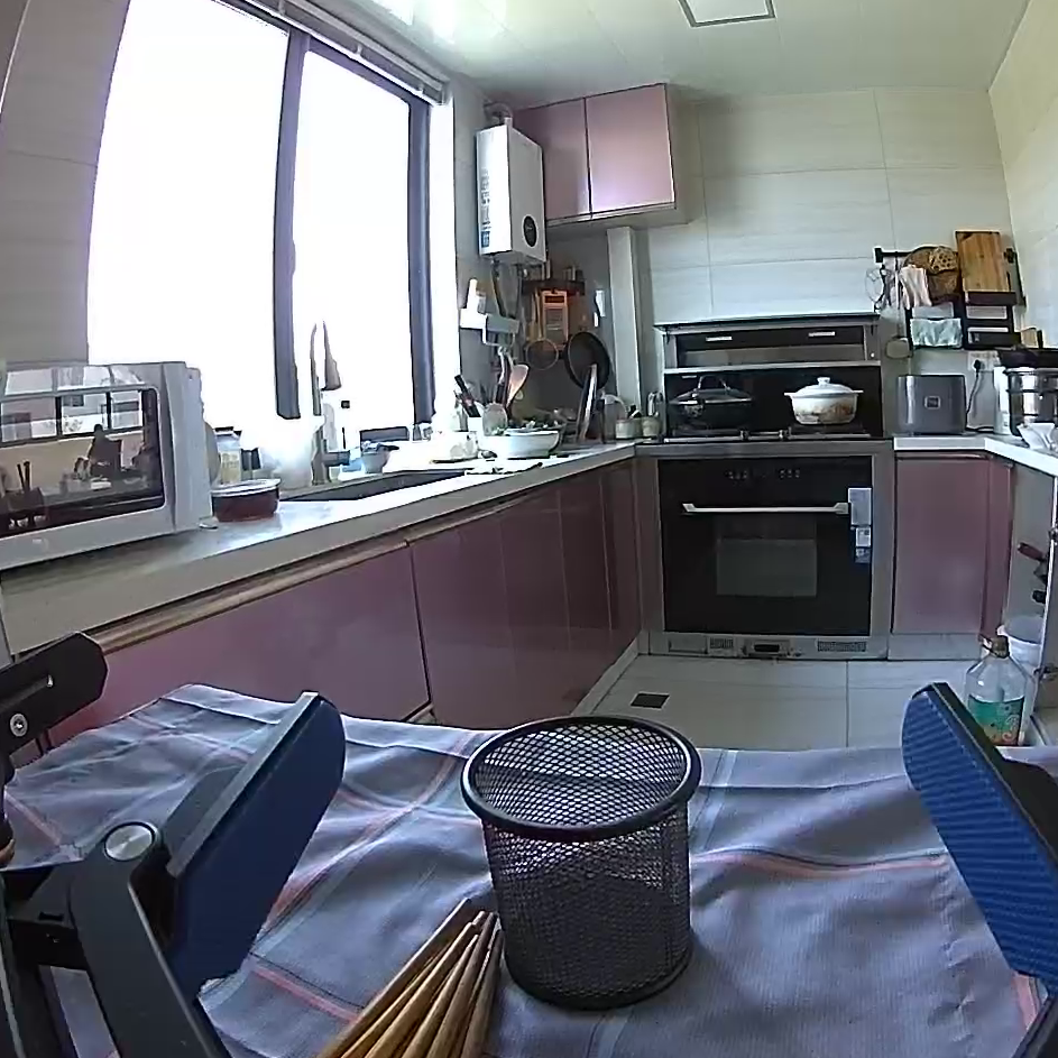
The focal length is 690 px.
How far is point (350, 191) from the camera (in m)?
1.954
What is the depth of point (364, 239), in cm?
206.0
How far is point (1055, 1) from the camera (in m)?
1.298
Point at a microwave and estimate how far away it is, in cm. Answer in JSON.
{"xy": [95, 457], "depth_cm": 71.0}
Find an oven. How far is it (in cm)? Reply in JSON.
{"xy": [769, 548], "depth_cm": 234.4}
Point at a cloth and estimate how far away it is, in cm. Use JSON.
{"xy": [843, 1014], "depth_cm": 20.0}
